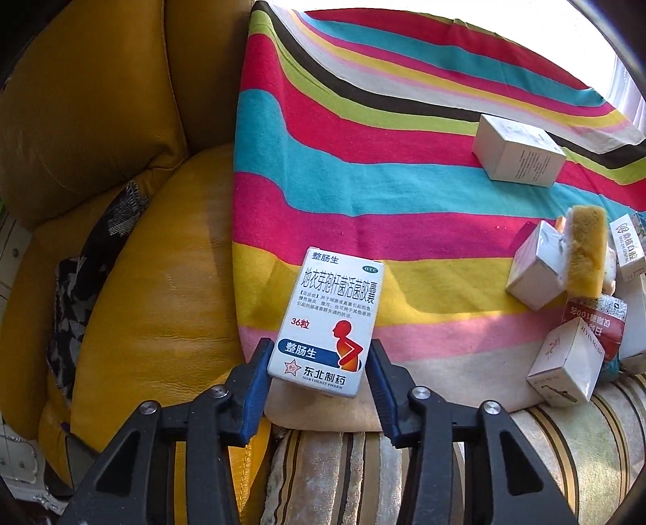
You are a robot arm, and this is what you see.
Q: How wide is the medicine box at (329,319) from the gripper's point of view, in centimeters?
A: 3.9 centimeters.
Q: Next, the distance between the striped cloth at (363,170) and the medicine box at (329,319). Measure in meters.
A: 0.157 meters.
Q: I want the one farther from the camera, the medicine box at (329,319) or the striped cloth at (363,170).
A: The striped cloth.
